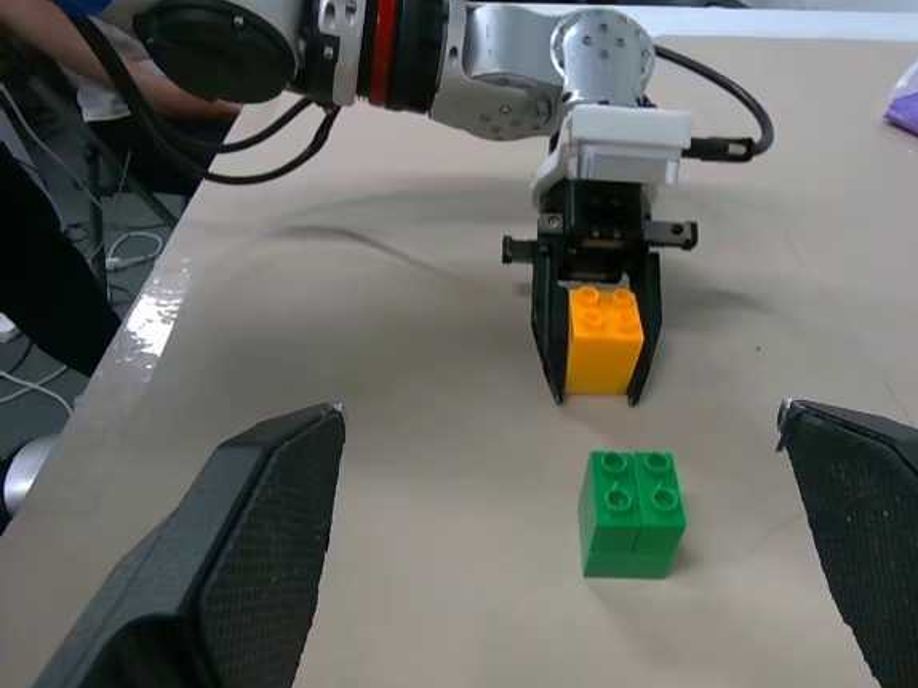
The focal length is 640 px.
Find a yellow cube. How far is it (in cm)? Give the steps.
Location: (605, 332)
Opposite edges: (603, 392), (607, 291)
Size in pixels = sqrt((607 - 603)^2 + (392 - 291)^2) = 101 px
True size: about 4.6 cm
Depth = focal length * true size / size in pixels = 640 * 4.6 / 101 = 29.1 cm
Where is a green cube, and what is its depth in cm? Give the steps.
Location: (662, 509)
Opposite edges: (658, 552), (660, 451)
Size in pixels = sqrt((660 - 658)^2 + (552 - 451)^2) = 101 px
True size: about 3.4 cm
Depth = focal length * true size / size in pixels = 640 * 3.4 / 101 = 21.5 cm
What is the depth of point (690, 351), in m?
0.318
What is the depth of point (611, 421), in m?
0.282
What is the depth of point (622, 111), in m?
0.236
